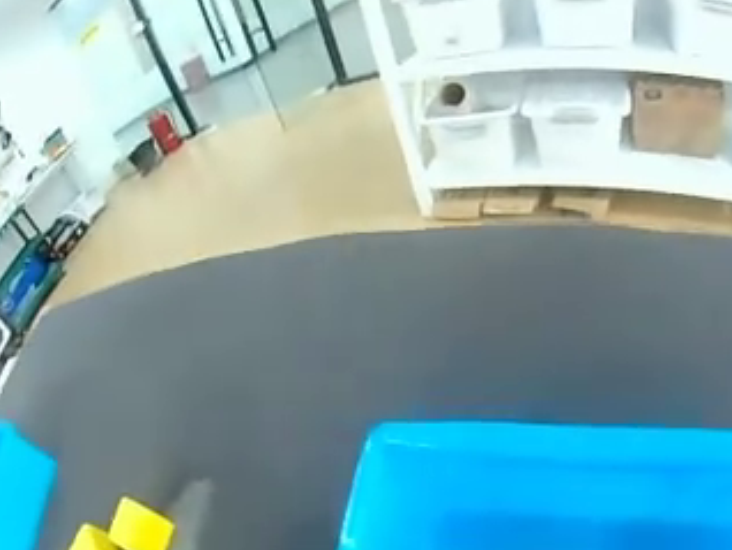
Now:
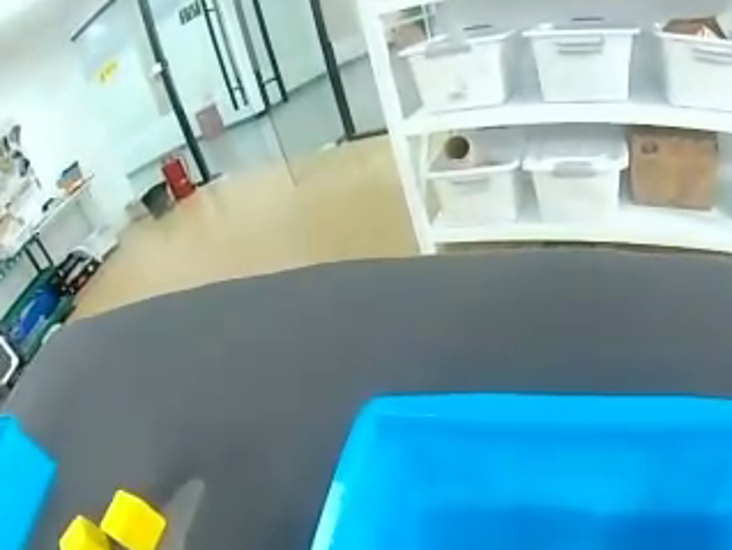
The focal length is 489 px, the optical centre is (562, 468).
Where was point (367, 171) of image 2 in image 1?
[359, 115]
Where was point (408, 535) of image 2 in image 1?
[420, 546]
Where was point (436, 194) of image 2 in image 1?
[430, 140]
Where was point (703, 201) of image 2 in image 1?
[706, 148]
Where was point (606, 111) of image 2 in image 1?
[609, 57]
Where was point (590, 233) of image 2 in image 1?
[590, 179]
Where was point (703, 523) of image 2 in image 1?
[705, 533]
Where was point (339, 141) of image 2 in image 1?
[330, 86]
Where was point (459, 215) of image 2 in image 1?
[454, 160]
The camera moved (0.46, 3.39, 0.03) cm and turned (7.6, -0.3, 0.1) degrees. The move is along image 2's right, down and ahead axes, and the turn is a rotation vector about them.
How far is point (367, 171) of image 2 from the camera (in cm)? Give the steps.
Same point in image 1: (359, 115)
Lens distortion: too large to triangulate
Depth by eye ≈ 214.3 cm
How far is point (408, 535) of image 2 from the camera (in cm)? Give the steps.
Same point in image 1: (420, 546)
Lens distortion: small
Without the rotation = (420, 546) rotated by (-7.6, 0.3, -0.1) degrees = (419, 614)
Shift in y = 614 − 535 = 79 px
Pixels from centre = 614 − 468 = 146 px
Depth = (focal length × move down − pixels from centre × move ahead) ÷ shift = (489 × 3.39 − 146 × 0.03) ÷ 79 = (1657.71 − 4.38) ÷ 79 = 1653.33 ÷ 79 = 20.9 cm
